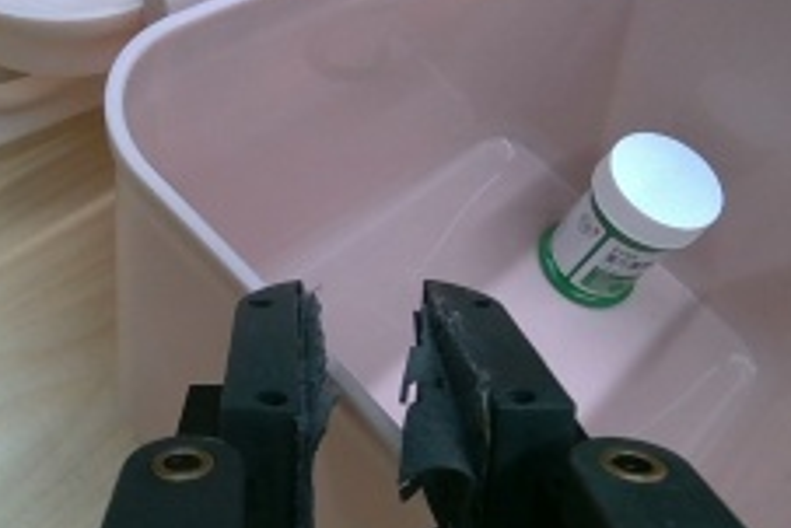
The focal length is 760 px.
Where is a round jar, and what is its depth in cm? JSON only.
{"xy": [649, 208], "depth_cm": 24.3}
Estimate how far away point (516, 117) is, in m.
0.307
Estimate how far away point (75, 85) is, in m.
0.253
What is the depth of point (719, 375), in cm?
28.7
